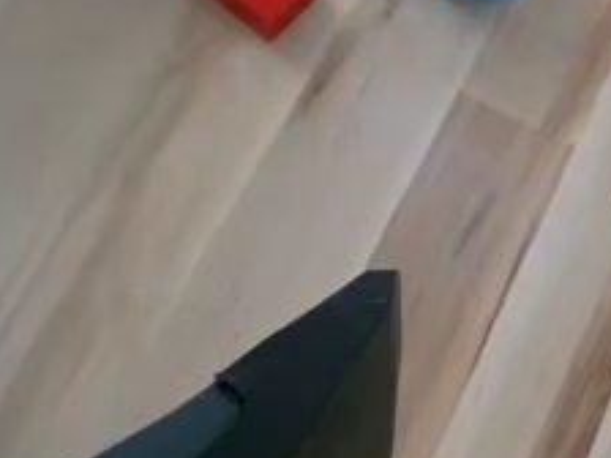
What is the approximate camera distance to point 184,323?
0.267 meters

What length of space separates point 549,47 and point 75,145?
0.154 meters

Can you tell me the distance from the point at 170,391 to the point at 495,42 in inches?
5.88

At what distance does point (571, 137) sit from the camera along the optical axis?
28.4cm

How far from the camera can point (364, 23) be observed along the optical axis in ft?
0.946

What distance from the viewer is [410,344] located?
26.8 cm

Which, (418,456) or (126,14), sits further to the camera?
(126,14)

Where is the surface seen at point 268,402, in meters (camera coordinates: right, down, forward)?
(-0.003, 0.014, 0.073)

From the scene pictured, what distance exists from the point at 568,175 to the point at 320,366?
0.725 ft

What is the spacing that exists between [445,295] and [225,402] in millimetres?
204

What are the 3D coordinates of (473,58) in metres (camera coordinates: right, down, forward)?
(0.056, -0.057, 0.288)

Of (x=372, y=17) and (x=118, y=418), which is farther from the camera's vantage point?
(x=372, y=17)

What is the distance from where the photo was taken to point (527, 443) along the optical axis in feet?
0.867

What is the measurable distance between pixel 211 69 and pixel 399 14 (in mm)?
63

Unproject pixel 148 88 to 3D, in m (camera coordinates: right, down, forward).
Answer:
(-0.046, -0.043, 0.280)

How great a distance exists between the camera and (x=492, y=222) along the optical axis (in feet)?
0.909

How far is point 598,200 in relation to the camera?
0.921 ft

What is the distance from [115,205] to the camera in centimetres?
27.2

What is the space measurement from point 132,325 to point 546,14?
16.6 centimetres

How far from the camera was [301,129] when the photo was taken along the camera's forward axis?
0.280 metres
